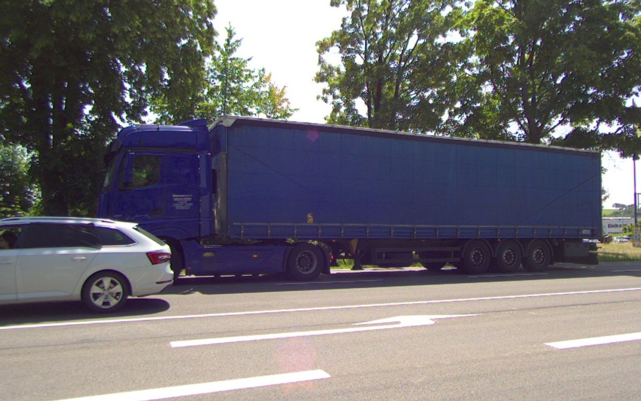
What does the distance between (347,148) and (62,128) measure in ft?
31.0

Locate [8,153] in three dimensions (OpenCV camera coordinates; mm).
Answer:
(-13249, -1911, 20647)

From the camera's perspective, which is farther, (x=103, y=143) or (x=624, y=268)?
(x=103, y=143)

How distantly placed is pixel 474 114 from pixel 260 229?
54.8 feet

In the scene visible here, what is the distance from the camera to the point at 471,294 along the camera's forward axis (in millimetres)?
9765

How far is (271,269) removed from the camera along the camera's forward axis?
495 inches

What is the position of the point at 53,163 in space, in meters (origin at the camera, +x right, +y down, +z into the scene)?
(-8.35, -1.11, 15.21)

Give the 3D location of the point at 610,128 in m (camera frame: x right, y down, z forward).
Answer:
(15.19, -3.59, 25.99)

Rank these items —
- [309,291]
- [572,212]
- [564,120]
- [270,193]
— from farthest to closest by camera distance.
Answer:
1. [564,120]
2. [572,212]
3. [270,193]
4. [309,291]

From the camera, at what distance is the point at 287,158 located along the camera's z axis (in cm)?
1272

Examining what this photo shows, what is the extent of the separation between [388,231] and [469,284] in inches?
121

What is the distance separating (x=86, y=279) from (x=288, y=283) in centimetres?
473

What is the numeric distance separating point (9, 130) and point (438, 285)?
43.7ft

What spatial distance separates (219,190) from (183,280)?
409 cm

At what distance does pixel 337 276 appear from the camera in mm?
12885

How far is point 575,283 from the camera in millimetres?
11754

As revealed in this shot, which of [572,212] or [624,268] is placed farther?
[572,212]

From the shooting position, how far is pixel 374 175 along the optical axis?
13791 millimetres

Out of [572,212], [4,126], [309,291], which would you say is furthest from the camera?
[572,212]

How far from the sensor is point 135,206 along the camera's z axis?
1120 cm

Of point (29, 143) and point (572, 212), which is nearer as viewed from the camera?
point (29, 143)

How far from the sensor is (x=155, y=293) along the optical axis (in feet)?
26.4

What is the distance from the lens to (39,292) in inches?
287
